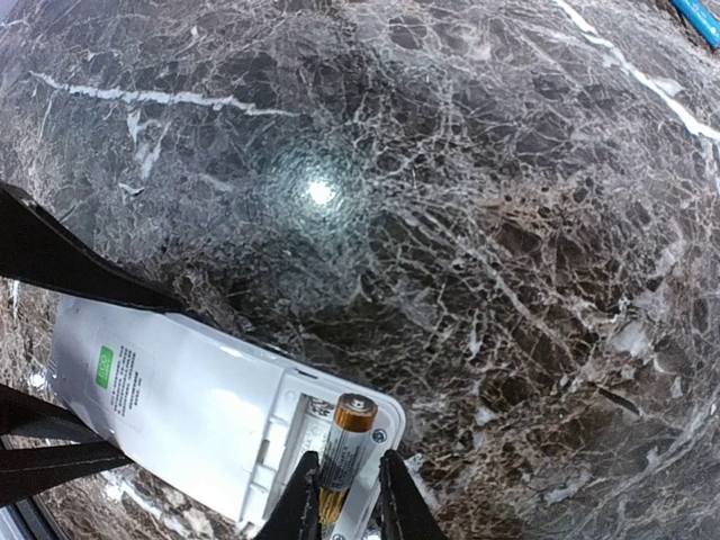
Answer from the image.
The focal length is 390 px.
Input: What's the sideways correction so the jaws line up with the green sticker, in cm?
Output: Best guess: 8.6 cm to the left.
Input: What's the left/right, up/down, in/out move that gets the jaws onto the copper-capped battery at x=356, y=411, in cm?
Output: I'd say 0.1 cm to the right, 1.9 cm up and 0.3 cm forward.
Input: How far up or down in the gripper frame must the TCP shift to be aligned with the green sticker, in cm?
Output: Looks like 1.1 cm up.
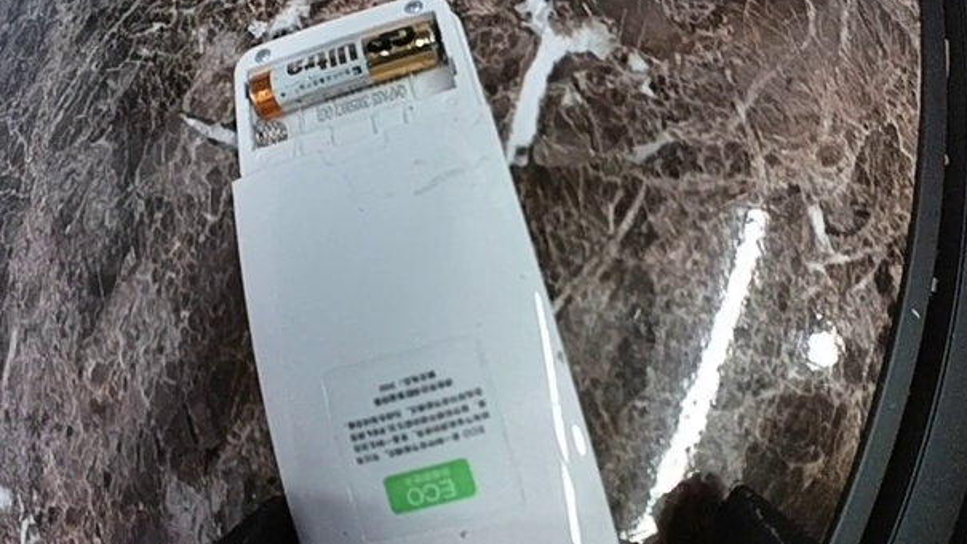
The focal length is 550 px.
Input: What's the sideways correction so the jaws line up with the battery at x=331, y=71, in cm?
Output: Best guess: 3.8 cm to the left.
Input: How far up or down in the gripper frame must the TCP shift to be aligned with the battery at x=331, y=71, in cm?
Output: Looks like 7.5 cm up.
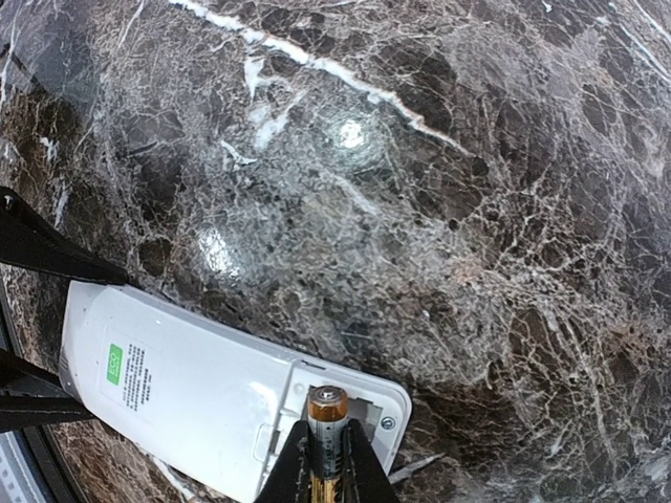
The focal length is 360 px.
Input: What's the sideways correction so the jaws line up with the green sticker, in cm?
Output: Best guess: 7.6 cm to the left.
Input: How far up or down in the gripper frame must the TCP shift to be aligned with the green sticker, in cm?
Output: Looks like 0.7 cm up.
